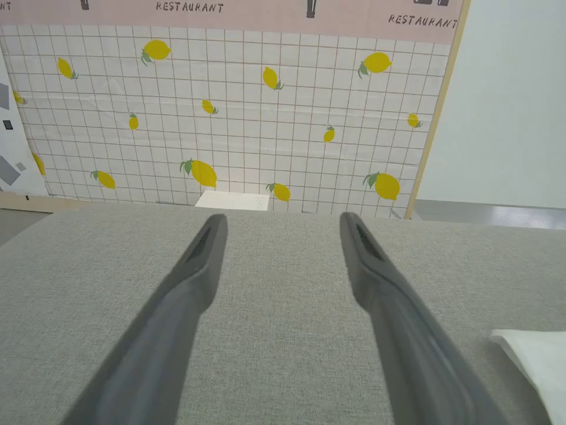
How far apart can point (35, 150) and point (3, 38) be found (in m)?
0.341

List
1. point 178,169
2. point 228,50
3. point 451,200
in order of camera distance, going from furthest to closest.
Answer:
1. point 451,200
2. point 178,169
3. point 228,50

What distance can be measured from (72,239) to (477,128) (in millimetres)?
1168

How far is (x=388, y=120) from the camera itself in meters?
0.841

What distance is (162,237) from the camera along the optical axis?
37.1 cm

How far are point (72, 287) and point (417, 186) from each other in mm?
926

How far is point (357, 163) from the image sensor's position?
0.909m

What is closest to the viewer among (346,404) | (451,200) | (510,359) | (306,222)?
(346,404)

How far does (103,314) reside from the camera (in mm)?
258

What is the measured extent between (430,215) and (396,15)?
29.04 inches

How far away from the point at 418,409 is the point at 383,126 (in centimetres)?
87.6

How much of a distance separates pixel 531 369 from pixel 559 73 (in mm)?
1096

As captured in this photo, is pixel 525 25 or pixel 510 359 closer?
pixel 510 359

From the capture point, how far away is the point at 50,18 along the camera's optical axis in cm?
71.6

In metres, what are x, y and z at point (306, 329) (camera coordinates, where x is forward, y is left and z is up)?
(0.253, -0.019, -0.100)

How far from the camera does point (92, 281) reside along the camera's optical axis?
0.294m

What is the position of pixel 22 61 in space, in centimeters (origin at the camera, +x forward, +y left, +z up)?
(77.0, 76.2, 44.2)

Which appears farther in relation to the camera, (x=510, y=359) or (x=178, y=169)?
(x=178, y=169)

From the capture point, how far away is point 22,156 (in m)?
0.923

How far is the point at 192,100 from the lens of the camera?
82.6cm

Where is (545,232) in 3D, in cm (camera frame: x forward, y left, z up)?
(43.3, -38.8, -2.9)

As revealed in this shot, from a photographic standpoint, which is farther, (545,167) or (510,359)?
(545,167)

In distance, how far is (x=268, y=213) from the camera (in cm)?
44.3
